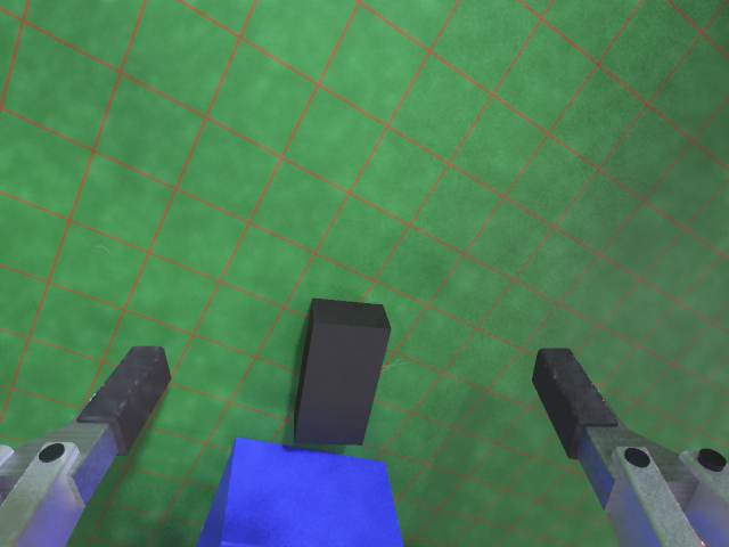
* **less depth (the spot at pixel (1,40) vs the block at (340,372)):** the spot at pixel (1,40)
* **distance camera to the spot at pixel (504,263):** 14.3 centimeters
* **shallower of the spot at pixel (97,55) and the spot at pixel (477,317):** the spot at pixel (97,55)
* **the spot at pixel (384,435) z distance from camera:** 16.9 centimeters
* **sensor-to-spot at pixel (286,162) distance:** 11.9 centimeters
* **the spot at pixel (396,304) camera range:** 14.4 centimeters
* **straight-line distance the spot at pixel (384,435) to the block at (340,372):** 4.8 centimeters
